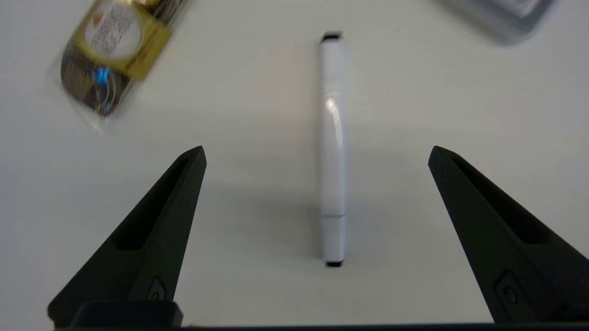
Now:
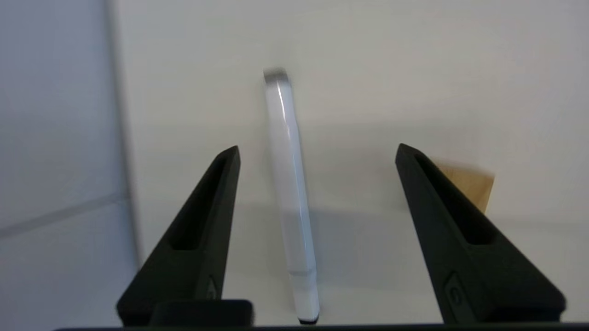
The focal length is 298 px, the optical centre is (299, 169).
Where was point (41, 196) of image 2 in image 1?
out of view
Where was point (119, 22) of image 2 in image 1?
out of view
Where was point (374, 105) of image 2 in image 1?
hidden
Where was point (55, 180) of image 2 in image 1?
out of view
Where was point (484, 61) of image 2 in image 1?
[224, 269]
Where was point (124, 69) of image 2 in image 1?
out of view
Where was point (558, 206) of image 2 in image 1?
out of view
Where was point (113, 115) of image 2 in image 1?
out of view
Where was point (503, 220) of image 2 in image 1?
out of view
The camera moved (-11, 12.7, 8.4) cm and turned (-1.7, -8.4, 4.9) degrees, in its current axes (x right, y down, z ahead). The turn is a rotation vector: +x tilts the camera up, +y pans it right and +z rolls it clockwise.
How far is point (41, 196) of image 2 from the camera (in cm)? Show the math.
Match in image 1: out of view, so can't triangulate
Depth by eye ≈ 16.3 cm
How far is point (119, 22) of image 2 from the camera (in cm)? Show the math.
Match in image 1: out of view, so can't triangulate
Depth by eye ≈ 19.7 cm
